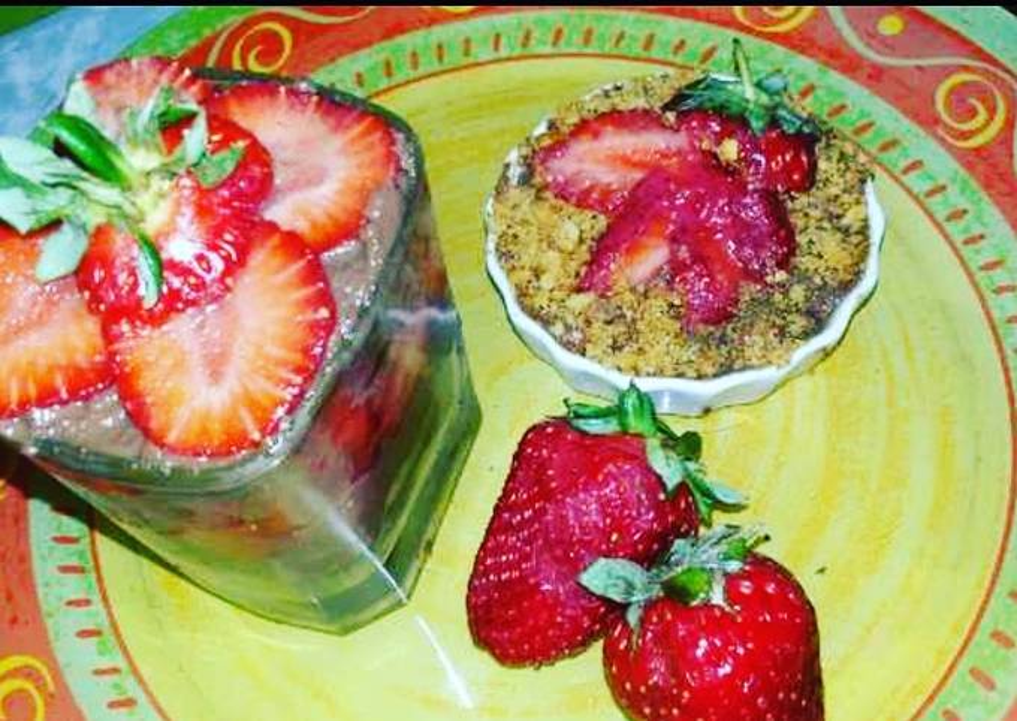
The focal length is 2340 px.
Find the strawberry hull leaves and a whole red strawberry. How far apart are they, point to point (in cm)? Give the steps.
Strawberry hull leaves: pixel (658, 449), depth ~ 44.4 cm
Whole red strawberry: pixel (581, 525), depth ~ 44.4 cm
Difference in the image plane ~ 2.1 cm
Depth difference = 44.4 - 44.4 = 0.0 cm
Straight-line distance = sqrt(difference in the image plane**2 + depth difference**2) = sqrt(2.1**2 + 0.0**2) = 2.1 cm
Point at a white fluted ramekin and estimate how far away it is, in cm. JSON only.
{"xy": [681, 388], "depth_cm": 48.0}
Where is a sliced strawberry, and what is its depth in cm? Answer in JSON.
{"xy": [229, 355], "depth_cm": 40.8}
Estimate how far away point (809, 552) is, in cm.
47.4
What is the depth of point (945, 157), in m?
0.520
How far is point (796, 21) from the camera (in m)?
0.545
